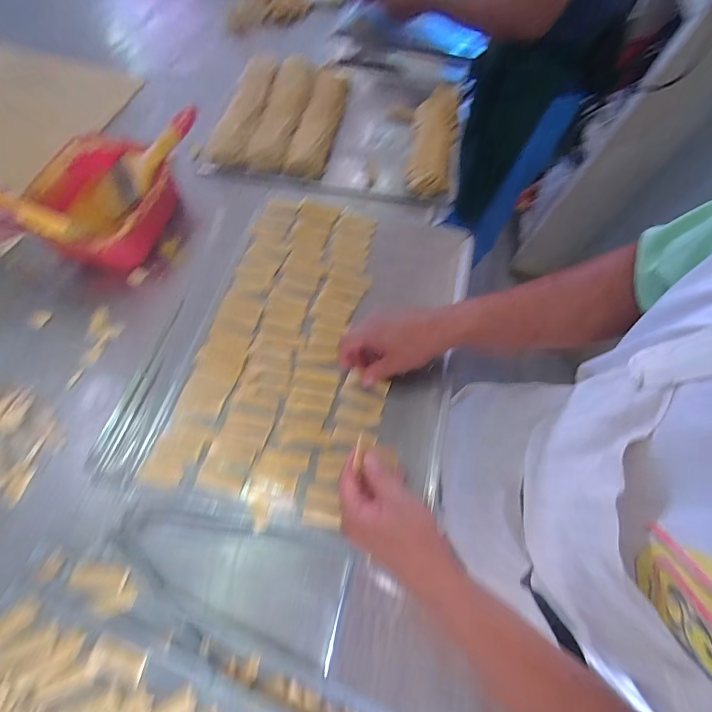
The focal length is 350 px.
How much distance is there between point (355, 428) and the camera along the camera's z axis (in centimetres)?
41.4

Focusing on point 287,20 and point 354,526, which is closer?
point 354,526

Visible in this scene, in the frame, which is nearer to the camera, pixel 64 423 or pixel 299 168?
pixel 64 423

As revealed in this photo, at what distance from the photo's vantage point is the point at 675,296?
1.557 m

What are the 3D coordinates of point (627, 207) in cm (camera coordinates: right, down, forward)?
(95.8, -52.4, 124.0)

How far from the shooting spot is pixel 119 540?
378 mm

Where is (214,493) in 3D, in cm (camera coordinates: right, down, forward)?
(-15.4, 15.0, 38.5)

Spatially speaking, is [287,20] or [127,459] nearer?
[127,459]

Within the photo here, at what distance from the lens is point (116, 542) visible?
37.8 centimetres

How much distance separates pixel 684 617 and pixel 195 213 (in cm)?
67.8

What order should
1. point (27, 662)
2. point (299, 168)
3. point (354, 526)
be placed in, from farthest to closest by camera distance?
point (299, 168) → point (27, 662) → point (354, 526)

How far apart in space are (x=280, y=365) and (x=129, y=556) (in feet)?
0.844

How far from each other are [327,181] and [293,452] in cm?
46.7

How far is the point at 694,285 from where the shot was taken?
60.13 inches

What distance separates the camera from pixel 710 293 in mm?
1546

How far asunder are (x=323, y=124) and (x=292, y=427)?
56.6 cm

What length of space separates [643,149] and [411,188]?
3.127 feet

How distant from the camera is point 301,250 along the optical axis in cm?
51.5

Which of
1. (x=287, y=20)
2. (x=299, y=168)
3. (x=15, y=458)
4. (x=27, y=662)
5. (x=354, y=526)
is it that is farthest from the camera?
(x=287, y=20)

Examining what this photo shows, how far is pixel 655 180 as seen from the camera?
1.159m

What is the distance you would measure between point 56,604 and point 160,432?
0.186 meters

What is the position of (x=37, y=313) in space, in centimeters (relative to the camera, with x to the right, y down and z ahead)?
(-43.5, -5.8, 48.1)

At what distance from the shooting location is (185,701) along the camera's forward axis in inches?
12.92
